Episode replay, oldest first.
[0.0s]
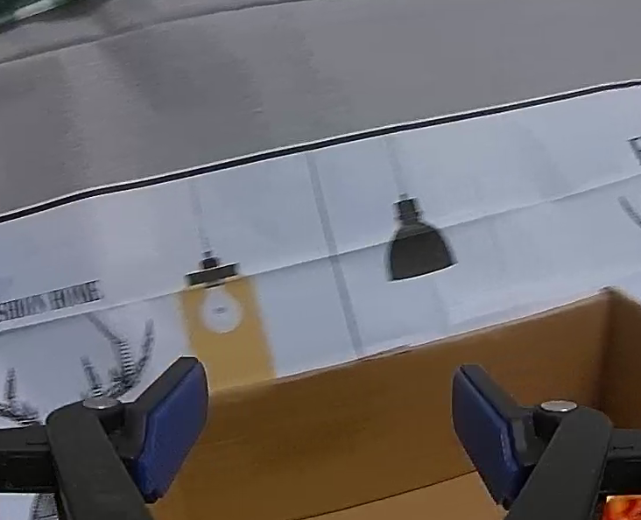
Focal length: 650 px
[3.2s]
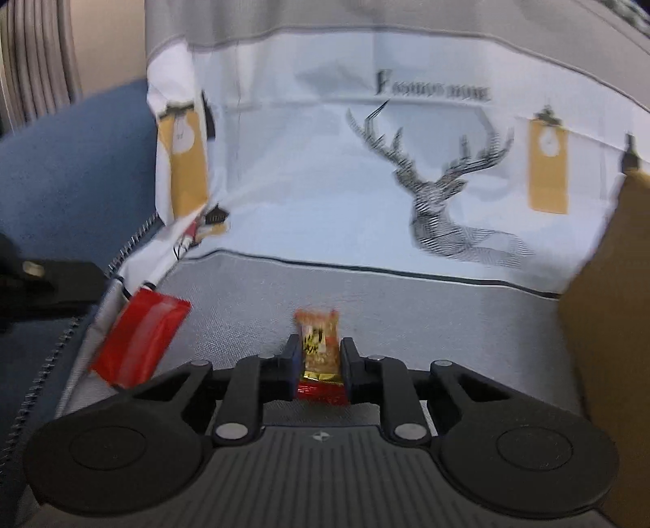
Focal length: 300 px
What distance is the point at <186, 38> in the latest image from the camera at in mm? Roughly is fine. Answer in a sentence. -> The point at <186, 38> in the latest image has a depth from the camera of 261 millimetres.
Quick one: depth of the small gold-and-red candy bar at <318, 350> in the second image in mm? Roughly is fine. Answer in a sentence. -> The small gold-and-red candy bar at <318, 350> in the second image sits 144 millimetres from the camera.
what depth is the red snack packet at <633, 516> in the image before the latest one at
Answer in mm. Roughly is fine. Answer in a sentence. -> The camera is separated from the red snack packet at <633, 516> in the image before the latest one by 306 millimetres.
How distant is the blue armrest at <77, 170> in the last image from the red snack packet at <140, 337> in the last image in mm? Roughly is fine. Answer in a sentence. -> The vector from the red snack packet at <140, 337> in the last image to the blue armrest at <77, 170> in the last image has a length of 133 millimetres.
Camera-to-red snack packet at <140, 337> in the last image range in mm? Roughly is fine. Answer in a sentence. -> Along the camera's viewing axis, the red snack packet at <140, 337> in the last image is 181 millimetres out.
